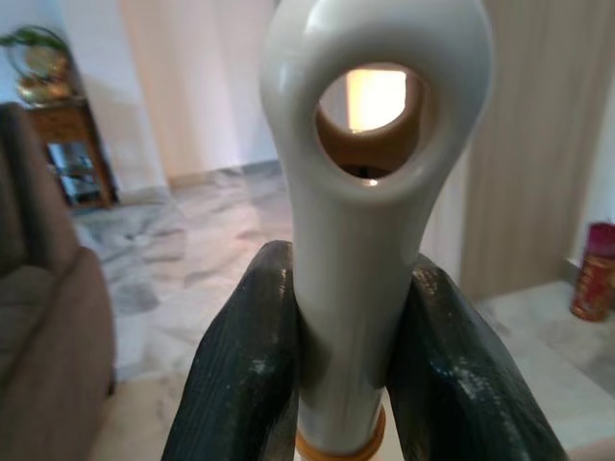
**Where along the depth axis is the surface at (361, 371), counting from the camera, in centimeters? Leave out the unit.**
7.4

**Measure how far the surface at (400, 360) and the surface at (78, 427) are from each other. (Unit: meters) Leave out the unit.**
0.973

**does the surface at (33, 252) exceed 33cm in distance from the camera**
yes

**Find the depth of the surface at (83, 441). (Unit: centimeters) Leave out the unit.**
83.0

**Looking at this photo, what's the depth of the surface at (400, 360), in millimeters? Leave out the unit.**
77

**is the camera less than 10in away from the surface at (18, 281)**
no

